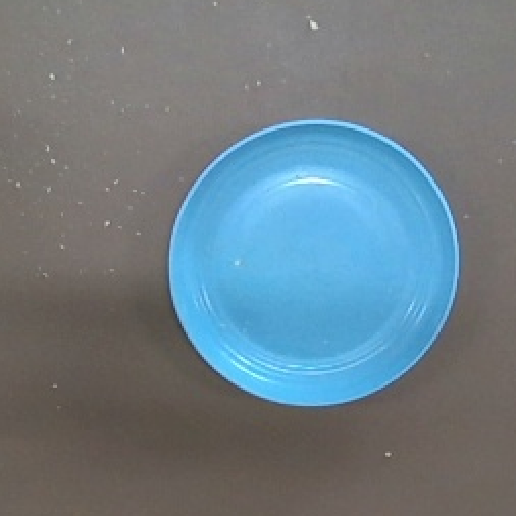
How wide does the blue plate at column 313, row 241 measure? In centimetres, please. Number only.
19.7
